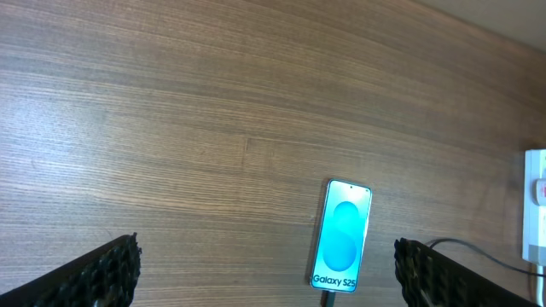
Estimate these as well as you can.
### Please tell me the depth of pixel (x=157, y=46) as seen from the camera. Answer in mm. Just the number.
338

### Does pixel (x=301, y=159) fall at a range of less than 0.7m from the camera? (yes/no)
yes

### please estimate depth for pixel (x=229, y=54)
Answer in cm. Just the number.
36.5

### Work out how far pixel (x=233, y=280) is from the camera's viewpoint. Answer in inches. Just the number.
13.4

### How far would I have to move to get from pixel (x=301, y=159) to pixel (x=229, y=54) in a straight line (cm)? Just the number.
17.2

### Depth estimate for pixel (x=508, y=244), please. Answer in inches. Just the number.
19.2

